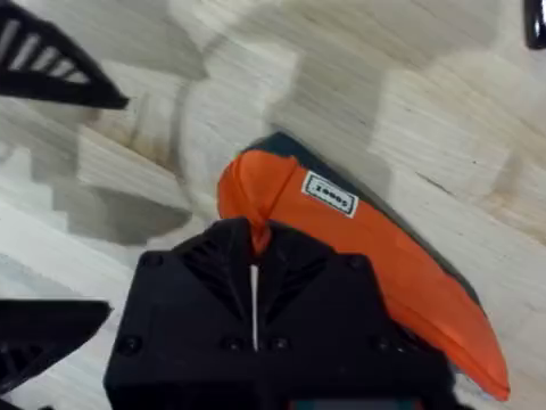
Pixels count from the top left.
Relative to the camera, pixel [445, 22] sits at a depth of 0.273 meters.
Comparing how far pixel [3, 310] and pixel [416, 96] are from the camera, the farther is pixel [416, 96].
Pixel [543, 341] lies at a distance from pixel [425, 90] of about 0.224 meters.
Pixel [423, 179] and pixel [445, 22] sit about 0.105 meters from each other.
